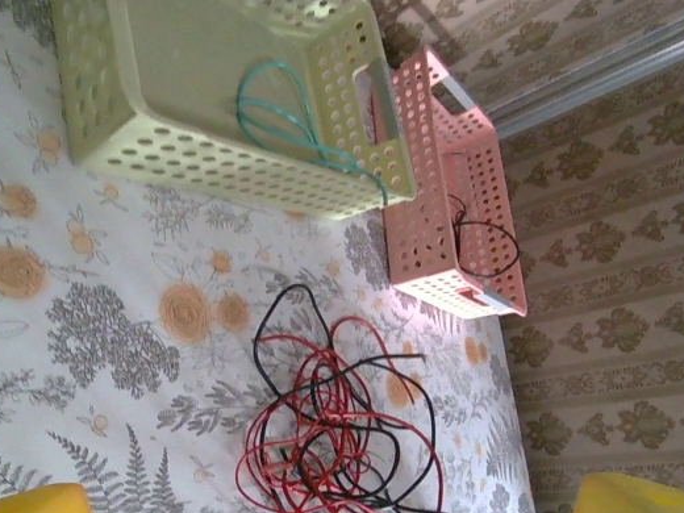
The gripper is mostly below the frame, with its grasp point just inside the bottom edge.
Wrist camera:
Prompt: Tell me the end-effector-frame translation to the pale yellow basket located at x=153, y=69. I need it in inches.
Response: 4.9in to the left; 2.8in up; 13.1in forward.

